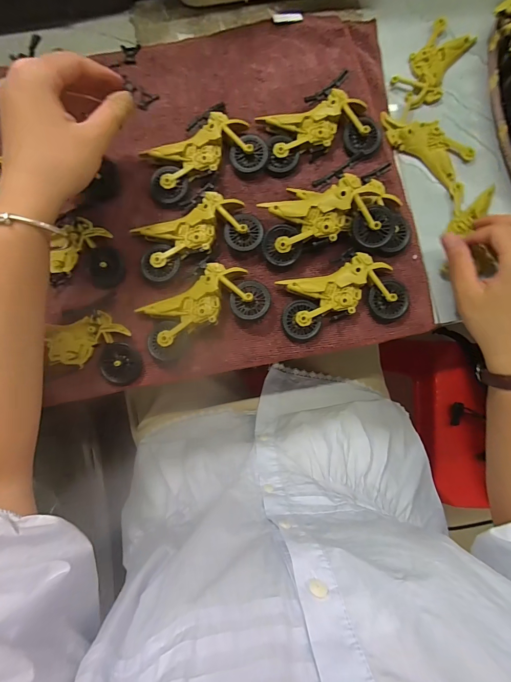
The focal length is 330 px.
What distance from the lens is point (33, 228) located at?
0.220m

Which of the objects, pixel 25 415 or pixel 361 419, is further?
pixel 361 419

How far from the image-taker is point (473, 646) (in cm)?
16.4

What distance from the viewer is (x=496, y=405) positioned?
30.4cm

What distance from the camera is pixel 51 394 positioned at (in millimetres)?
299

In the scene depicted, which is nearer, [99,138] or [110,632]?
[110,632]

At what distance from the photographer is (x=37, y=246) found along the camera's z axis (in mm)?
226

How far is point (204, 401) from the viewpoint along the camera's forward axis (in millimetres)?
455

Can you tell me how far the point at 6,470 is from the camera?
0.220m

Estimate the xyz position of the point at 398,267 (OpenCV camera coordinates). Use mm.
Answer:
(138, -71, 318)

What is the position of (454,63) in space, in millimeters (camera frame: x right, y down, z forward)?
(208, -289, 343)

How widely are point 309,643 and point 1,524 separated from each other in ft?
0.593

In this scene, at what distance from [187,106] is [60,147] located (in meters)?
0.163

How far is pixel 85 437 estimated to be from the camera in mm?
556

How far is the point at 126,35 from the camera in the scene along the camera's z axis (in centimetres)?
33.9

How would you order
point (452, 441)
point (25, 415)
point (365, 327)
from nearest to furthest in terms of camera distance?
1. point (25, 415)
2. point (365, 327)
3. point (452, 441)

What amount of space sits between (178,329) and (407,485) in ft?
1.141

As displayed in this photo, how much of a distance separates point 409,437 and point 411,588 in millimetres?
308

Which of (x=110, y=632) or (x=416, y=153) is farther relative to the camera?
(x=416, y=153)

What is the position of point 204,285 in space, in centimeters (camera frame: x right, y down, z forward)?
(-4.6, -5.0, 29.6)

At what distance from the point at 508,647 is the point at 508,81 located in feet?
1.446

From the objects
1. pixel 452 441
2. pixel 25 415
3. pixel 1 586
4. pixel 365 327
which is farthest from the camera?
pixel 452 441

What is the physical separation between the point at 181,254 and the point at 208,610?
0.265 metres
